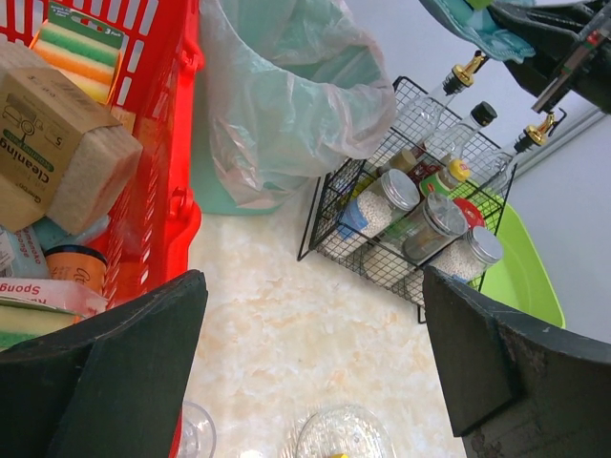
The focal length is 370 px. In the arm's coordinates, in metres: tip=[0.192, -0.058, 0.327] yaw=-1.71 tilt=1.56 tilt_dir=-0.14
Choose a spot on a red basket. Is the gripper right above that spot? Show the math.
Red basket: at (156, 215)
Spot straight below the gripper: (149, 427)
Offset right in the picture ≈ -0.062 m
Offset up in the picture ≈ 0.083 m
Picture right, in the arm's axes = (cos(yaw), sin(yaw)) = (cos(-1.71), sin(-1.71)) = (-0.139, -0.990)
Picture up, in the arm's axes = (-sin(yaw), cos(yaw)) = (0.990, -0.139)
Move = offset right × picture right + offset up × picture up = -0.062 × (-0.139, -0.990) + 0.083 × (0.990, -0.139) = (0.091, 0.050) m
Target = tip + move = (0.192, -0.058) + (0.091, 0.050) = (0.283, -0.008) m
Distance to move = √(0.091² + 0.050²) = 0.104 m
Lined up (within 0.02 m)? 0.104 ≥ 0.02, so no
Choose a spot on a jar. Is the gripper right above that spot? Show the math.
Jar: at (435, 223)
Spot straight below the gripper: (149, 427)
Offset right in the picture ≈ 0.254 m
Offset up in the picture ≈ 0.234 m
Picture right, in the arm's axes = (cos(yaw), sin(yaw)) = (cos(-1.71), sin(-1.71)) = (-0.139, -0.990)
Picture up, in the arm's axes = (-sin(yaw), cos(yaw)) = (0.990, -0.139)
Move = offset right × picture right + offset up × picture up = 0.254 × (-0.139, -0.990) + 0.234 × (0.990, -0.139) = (0.196, -0.284) m
Target = tip + move = (0.192, -0.058) + (0.196, -0.284) = (0.388, -0.342) m
Distance to move = √(0.196² + (-0.284)²) = 0.345 m
Lined up (within 0.02 m)? 0.345 ≥ 0.02, so no
